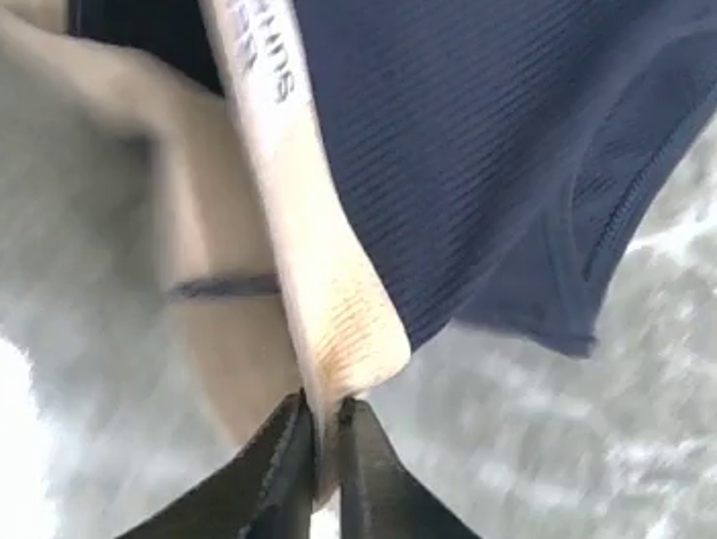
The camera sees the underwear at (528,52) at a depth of 16.5 cm.
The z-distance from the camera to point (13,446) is 19.0 cm.
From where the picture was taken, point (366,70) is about 15.3 cm away.
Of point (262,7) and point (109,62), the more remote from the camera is point (109,62).
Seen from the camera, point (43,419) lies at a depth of 19.1 cm.
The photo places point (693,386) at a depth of 25.4 cm.
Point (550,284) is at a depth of 20.5 cm.
